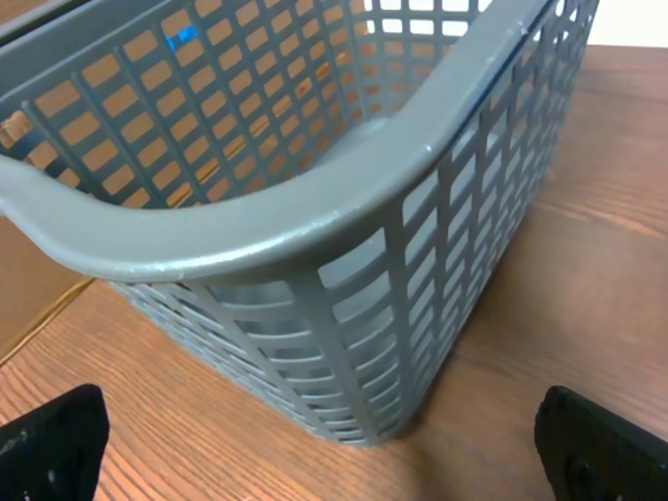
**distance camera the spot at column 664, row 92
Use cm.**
52.9 cm

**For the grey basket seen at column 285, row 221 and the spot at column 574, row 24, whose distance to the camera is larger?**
the spot at column 574, row 24

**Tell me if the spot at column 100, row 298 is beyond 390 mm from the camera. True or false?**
true

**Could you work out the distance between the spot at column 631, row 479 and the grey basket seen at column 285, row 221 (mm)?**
75 mm

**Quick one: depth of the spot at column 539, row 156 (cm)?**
36.0 cm

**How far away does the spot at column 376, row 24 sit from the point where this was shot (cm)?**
45.8 cm

